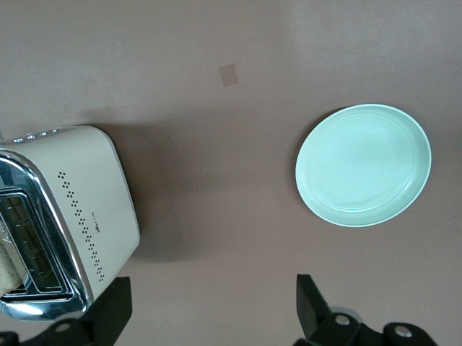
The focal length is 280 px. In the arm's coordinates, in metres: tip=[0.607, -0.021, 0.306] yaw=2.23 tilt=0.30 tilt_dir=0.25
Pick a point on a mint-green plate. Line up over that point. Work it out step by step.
Mint-green plate: pixel (362, 164)
Where the gripper would land: (250, 145)
Offset right in the picture ≈ 0.177 m
Offset up in the picture ≈ -0.027 m
Picture right, in the arm's axes = (cos(yaw), sin(yaw)) = (cos(2.23), sin(2.23)) = (-0.612, 0.790)
Picture up, in the arm's axes = (-sin(yaw), cos(yaw)) = (-0.790, -0.612)
Move = offset right × picture right + offset up × picture up = 0.177 × (-0.612, 0.790) + (-0.027) × (-0.790, -0.612) = (-0.087, 0.156) m
New position = tip + move = (0.607, -0.021) + (-0.087, 0.156) = (0.520, 0.135) m
Length of the move = √((-0.087)² + 0.156²) = 0.179 m
Lined up already (within 0.02 m)? 0.179 ≥ 0.02, so no
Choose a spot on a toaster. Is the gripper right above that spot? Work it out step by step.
Toaster: pixel (87, 209)
Where the gripper would land: (250, 145)
Offset right in the picture ≈ -0.213 m
Offset up in the picture ≈ -0.056 m
Picture right, in the arm's axes = (cos(yaw), sin(yaw)) = (cos(2.23), sin(2.23)) = (-0.612, 0.790)
Picture up, in the arm's axes = (-sin(yaw), cos(yaw)) = (-0.790, -0.612)
Move = offset right × picture right + offset up × picture up = -0.213 × (-0.612, 0.790) + (-0.056) × (-0.790, -0.612) = (0.175, -0.134) m
New position = tip + move = (0.607, -0.021) + (0.175, -0.134) = (0.782, -0.155) m
Length of the move = √(0.175² + (-0.134)²) = 0.220 m
Lined up (within 0.02 m)? 0.220 ≥ 0.02, so no
